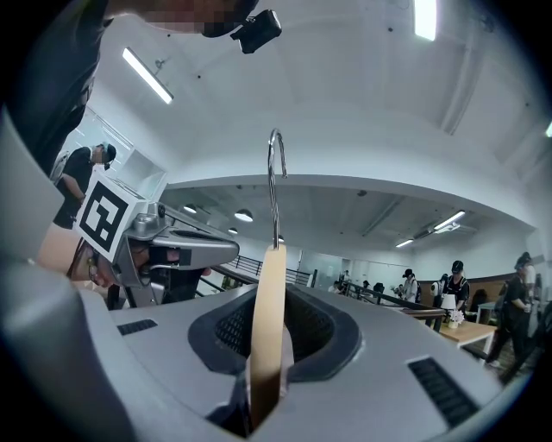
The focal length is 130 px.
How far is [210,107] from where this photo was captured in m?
2.030

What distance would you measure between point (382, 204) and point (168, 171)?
5479 mm

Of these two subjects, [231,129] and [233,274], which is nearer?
[233,274]

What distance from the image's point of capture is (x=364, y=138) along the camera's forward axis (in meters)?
1.254

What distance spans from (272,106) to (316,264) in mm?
6581

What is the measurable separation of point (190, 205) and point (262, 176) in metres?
4.223

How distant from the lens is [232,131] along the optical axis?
7.516ft

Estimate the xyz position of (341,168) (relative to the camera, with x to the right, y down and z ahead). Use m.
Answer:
(0.658, -0.523, 1.209)

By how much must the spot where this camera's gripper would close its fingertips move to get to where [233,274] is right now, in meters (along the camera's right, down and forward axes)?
(-0.434, 0.504, 1.108)

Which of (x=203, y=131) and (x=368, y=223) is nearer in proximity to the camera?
(x=203, y=131)

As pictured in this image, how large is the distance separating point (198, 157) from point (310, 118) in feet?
7.590

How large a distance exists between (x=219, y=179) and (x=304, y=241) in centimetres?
496.8

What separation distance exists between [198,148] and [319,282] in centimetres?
715.7

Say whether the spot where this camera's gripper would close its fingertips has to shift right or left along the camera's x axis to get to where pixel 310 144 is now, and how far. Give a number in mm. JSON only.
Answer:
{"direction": "right", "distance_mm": 423}

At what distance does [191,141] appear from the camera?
2745 mm

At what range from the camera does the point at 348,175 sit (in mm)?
1146

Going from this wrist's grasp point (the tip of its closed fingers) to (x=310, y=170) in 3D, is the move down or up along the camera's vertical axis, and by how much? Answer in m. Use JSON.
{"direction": "up", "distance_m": 0.579}

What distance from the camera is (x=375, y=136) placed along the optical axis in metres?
1.211

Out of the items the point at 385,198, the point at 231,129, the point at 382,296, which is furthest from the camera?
the point at 385,198

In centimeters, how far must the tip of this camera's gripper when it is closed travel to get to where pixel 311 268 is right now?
691.1

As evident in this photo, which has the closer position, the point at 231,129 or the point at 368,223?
the point at 231,129

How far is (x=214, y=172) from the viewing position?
1914 millimetres

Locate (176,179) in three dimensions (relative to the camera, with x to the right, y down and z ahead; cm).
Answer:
(-222.4, -87.5, 238.8)

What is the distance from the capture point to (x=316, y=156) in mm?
1374

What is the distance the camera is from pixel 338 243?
5.471 metres

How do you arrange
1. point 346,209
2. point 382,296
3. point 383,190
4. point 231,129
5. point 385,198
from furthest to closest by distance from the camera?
point 346,209, point 385,198, point 231,129, point 382,296, point 383,190

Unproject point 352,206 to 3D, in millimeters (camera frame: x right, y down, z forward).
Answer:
(2250, -385, 3567)
